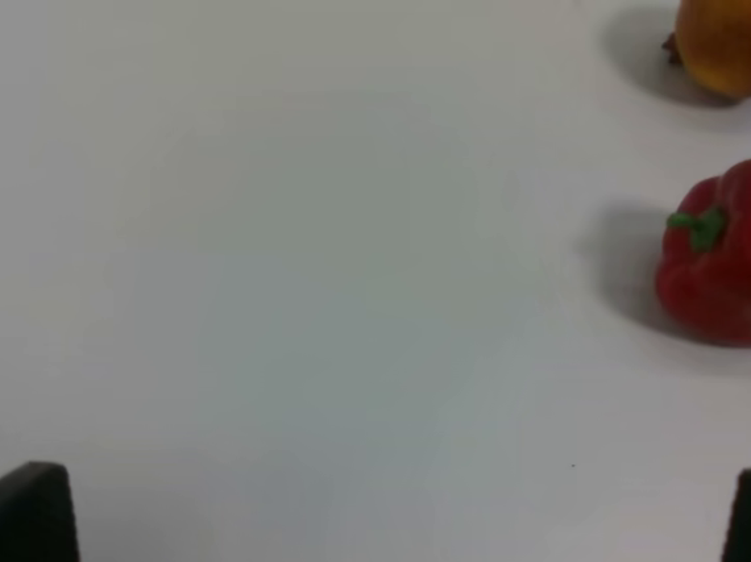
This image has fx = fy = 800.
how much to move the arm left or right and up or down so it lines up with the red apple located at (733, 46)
Right 163 mm; up 47 mm
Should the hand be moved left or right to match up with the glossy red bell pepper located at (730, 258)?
Right
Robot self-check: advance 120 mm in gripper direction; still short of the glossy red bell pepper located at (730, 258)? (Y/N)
Y
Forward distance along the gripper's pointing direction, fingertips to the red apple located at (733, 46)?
286 mm
